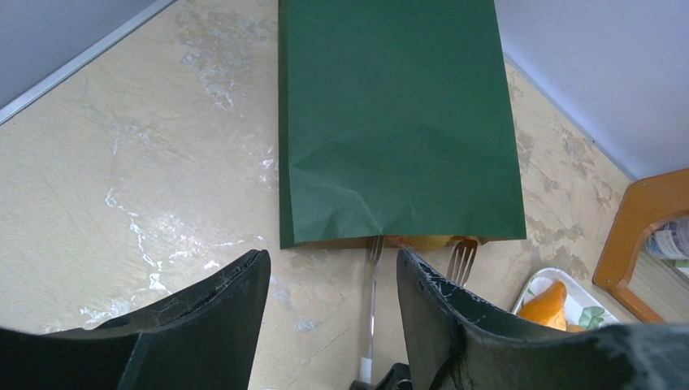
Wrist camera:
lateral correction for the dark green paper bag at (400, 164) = right
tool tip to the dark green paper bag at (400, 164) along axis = 14.9 cm
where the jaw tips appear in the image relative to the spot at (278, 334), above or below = above
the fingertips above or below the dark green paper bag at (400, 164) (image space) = below
